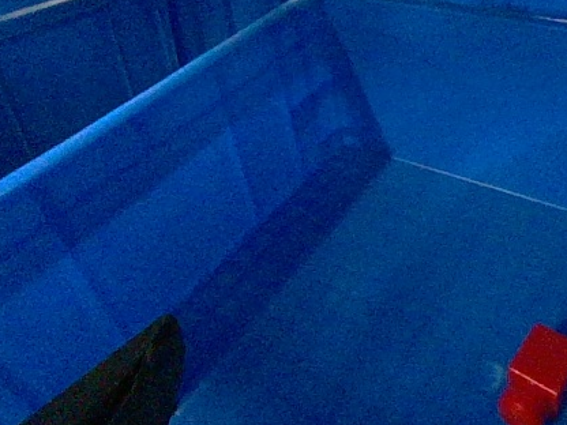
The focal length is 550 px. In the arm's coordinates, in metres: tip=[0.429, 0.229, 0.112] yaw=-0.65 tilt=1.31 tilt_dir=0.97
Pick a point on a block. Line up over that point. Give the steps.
Block: pixel (541, 375)
Going straight down, the gripper lands: below the image
Gap right in the image ≈ 0.046 m
Gap up in the image ≈ 0.077 m
Image right, in the arm's axes = (cos(yaw), sin(yaw)) = (cos(-0.65), sin(-0.65)) = (0.796, -0.605)
Image up, in the arm's axes = (-sin(yaw), cos(yaw)) = (0.605, 0.796)
Move = gap right * image right + gap up * image up = 0.046 * (0.796, -0.605) + 0.077 * (0.605, 0.796) = (0.083, 0.033) m
New position = tip + move = (0.429, 0.229) + (0.083, 0.033) = (0.512, 0.262) m
Distance to move = sqrt(0.083^2 + 0.033^2) = 0.089 m
Lined up before the move (within 0.02 m)? 0.089 >= 0.02, so no
